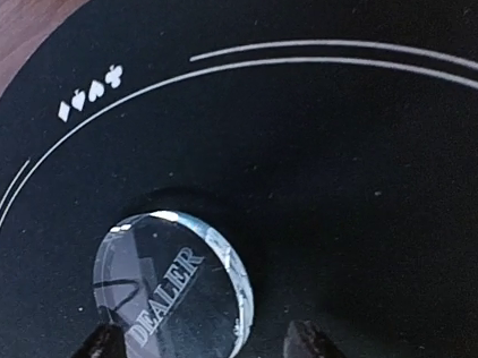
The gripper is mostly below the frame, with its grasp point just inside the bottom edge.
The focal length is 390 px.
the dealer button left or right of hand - left
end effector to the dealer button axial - 1.0 inches
